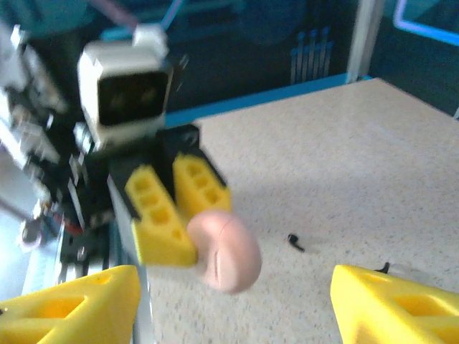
Operator: Judging by the camera view, is the pale pink charging case at pixel (228, 266) within 29 mm of the gripper's fingertips, straight-line?
Robot: nope
Operator: Hey, the gripper's getting a bit close to the black earbud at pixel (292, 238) — which way should it scoot sideways to back off?
Robot: left
Operator: Is the pale pink charging case at pixel (228, 266) farther from or closer to the camera than the black earbud? State which.
Robot: closer
